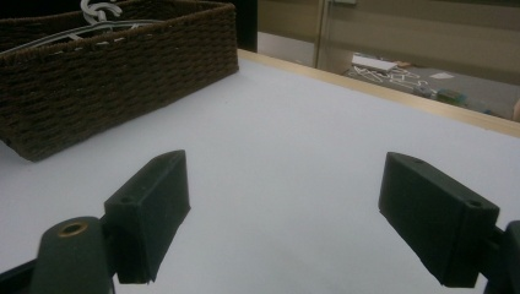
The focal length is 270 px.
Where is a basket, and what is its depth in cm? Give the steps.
Pixel: (80, 85)
Endpoints: (100, 34), (136, 116)
Apparent size = sqrt((136 - 100)^2 + (116 - 34)^2) = 90 px
Physical size ≈ 11.6 cm
Distance from the camera = focal length * physical size / apparent size = 270 * 11.6 / 90 = 34.8 cm
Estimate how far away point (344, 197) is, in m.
0.271
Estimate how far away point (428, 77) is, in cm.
208.1
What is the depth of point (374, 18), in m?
1.493
